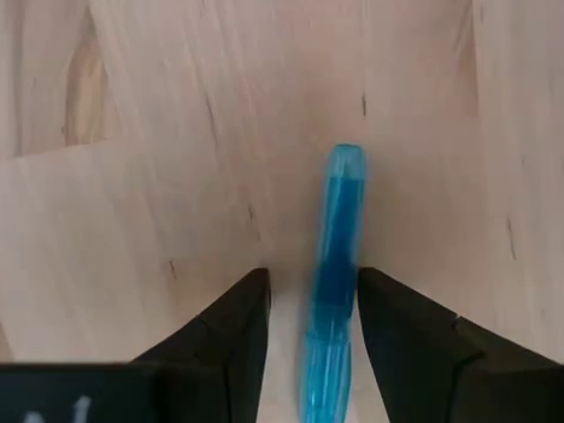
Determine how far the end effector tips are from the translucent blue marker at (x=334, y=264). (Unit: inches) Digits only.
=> 0.4
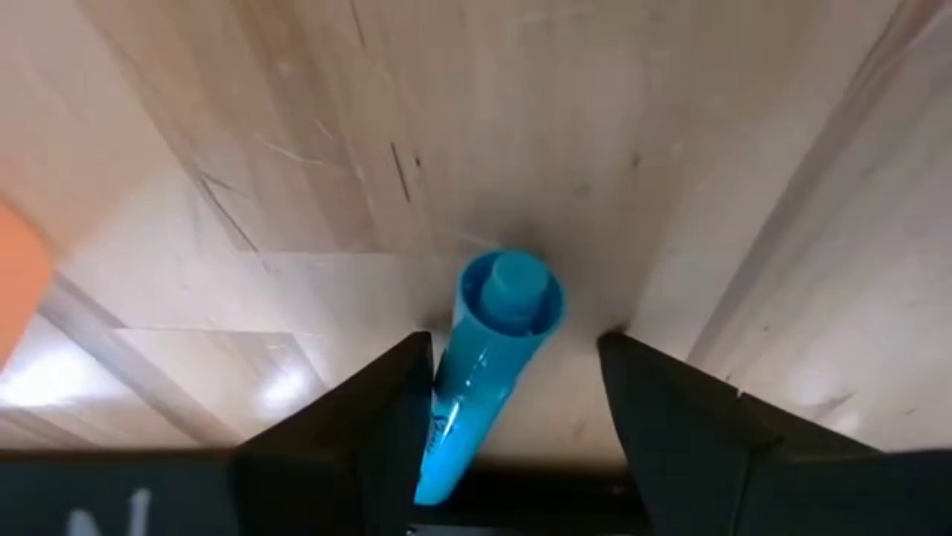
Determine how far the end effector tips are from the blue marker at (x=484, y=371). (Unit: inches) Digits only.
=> 0.9
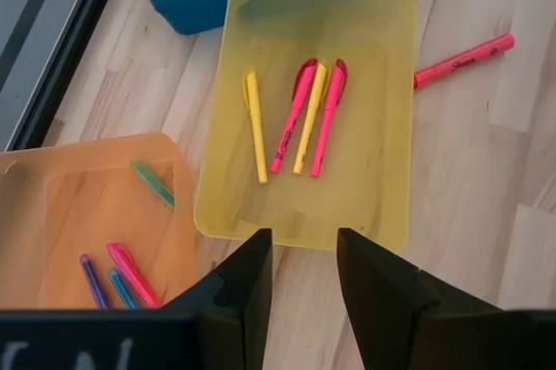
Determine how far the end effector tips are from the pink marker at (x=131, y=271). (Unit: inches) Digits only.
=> 11.5
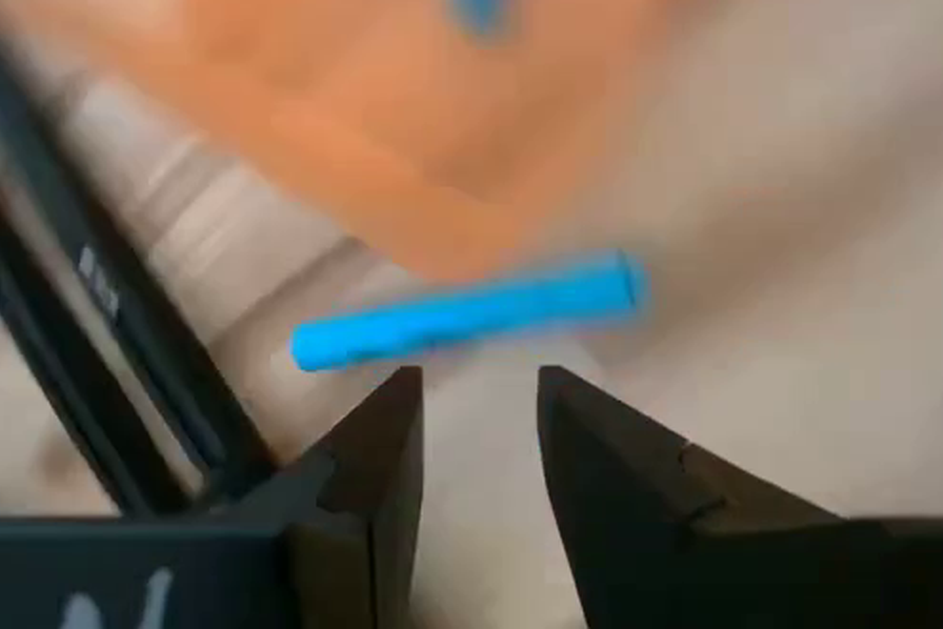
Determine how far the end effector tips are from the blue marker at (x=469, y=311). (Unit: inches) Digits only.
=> 3.6
